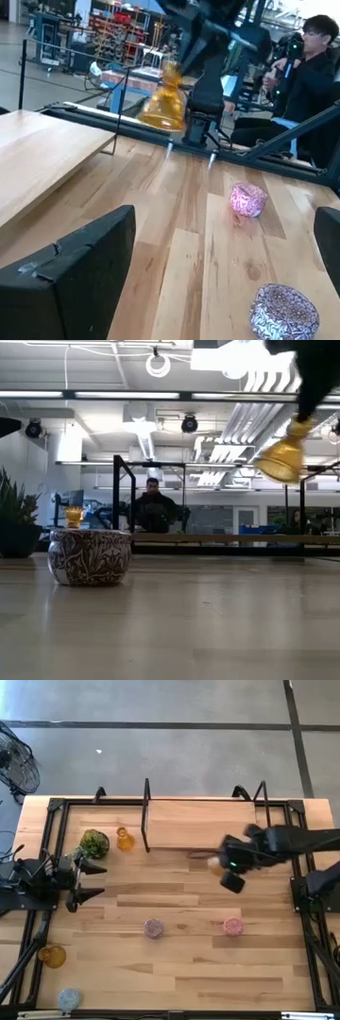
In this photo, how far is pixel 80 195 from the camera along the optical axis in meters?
0.472

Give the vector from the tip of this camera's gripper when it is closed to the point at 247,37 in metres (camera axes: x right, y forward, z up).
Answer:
(0.078, 0.270, 0.188)

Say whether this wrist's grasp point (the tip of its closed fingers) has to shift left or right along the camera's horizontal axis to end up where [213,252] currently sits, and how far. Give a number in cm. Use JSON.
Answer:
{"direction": "right", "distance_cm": 3.9}

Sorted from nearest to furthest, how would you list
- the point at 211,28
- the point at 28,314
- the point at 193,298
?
the point at 28,314 < the point at 193,298 < the point at 211,28

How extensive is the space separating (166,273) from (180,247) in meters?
0.059

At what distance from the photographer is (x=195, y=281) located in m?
0.347

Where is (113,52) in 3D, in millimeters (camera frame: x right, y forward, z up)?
(-720, 4000, 1504)

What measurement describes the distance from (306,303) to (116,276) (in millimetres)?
268

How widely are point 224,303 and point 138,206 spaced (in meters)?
0.208

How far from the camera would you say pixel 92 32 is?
13.275 feet

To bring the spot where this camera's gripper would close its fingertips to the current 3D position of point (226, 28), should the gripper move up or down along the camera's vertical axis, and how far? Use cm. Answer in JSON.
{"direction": "up", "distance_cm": 21.0}

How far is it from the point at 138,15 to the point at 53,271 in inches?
169.41

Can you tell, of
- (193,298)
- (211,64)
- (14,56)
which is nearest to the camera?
(193,298)

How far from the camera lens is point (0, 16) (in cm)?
474.6

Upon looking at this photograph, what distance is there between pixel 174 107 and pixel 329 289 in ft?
1.032

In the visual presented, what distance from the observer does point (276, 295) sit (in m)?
0.293

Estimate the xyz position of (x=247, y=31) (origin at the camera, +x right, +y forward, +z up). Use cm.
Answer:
(9.8, 37.7, 17.4)

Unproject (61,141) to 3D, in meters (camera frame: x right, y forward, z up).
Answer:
(-0.183, 0.538, 0.049)

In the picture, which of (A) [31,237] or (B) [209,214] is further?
(B) [209,214]

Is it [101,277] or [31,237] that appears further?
[31,237]

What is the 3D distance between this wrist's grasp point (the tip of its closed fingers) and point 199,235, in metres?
0.337

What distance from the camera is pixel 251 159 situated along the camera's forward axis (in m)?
0.784

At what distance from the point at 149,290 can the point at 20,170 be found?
230 millimetres

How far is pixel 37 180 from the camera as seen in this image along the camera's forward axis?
1.303ft

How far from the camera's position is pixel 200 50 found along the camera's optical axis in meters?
0.416

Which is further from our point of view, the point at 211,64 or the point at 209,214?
the point at 211,64

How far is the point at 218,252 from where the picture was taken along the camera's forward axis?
405 mm
